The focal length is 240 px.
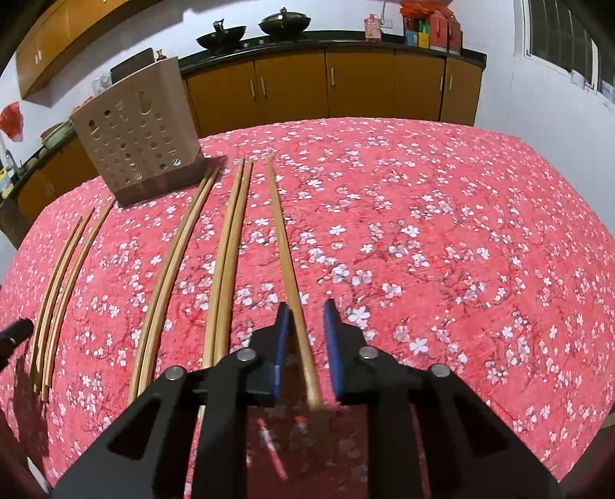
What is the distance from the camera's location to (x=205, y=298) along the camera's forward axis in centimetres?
14.2

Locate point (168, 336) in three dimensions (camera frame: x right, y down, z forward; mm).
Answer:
(-87, 55, 124)

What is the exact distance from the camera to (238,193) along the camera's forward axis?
0.211 metres

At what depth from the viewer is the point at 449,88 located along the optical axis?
1.096 metres

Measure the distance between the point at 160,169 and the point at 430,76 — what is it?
5.280 ft

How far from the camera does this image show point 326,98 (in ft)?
3.803

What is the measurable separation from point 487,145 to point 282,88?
1.148 meters

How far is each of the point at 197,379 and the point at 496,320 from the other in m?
0.163

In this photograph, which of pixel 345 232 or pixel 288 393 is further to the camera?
pixel 345 232

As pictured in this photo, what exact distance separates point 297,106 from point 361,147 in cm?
115.2

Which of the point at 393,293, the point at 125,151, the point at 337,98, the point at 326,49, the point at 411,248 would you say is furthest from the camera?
the point at 337,98

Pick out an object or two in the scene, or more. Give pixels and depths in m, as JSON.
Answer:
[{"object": "perforated utensil holder", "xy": [138, 146], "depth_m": 0.185}, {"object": "red flowered cloth", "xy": [423, 230], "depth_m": 0.165}]

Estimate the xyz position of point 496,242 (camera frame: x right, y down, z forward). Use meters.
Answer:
(0.157, -0.006, 0.150)

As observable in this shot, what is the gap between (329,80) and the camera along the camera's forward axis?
107.3 centimetres

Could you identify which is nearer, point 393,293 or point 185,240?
point 393,293

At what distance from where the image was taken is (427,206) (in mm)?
183

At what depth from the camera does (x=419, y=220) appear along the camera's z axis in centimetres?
17.3

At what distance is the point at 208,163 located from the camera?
0.872 ft
